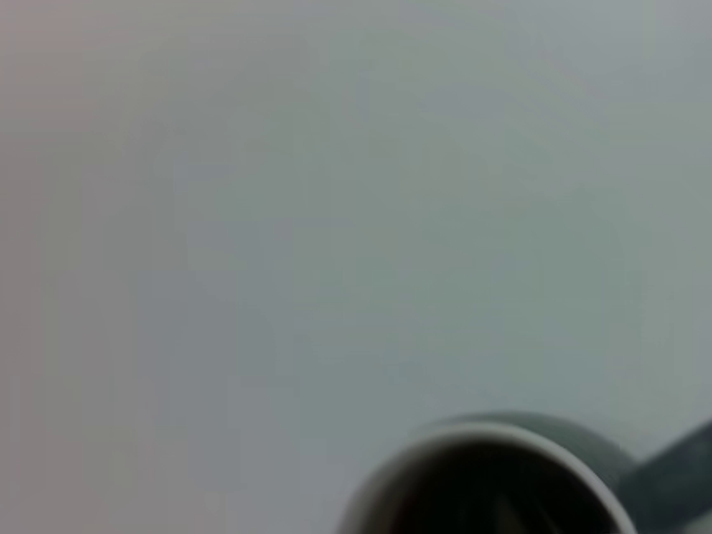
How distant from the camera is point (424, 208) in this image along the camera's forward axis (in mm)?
320

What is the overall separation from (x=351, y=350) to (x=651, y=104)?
11.9 cm

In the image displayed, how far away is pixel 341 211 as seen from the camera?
13.00 inches

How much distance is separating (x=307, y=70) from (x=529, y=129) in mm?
83

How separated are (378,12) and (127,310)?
13.5 cm

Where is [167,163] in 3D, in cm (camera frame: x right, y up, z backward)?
(-6.7, 3.7, -35.9)

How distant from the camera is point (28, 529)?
34.9 cm

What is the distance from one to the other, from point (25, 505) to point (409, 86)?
193mm

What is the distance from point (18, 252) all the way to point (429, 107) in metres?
0.16

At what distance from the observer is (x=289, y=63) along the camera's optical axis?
1.147ft

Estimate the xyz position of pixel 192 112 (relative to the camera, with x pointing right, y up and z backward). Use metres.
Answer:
(-0.058, 0.055, -0.360)

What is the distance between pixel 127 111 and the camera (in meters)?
0.37

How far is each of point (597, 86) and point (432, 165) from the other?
57 mm

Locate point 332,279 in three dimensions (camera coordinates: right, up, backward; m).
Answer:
(-0.008, -0.004, -0.326)

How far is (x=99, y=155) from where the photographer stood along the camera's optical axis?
0.37 metres

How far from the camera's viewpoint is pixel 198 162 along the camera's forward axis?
35.5 cm

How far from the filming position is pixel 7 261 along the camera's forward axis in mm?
377

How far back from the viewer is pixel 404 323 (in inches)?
12.35

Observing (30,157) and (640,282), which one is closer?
(640,282)
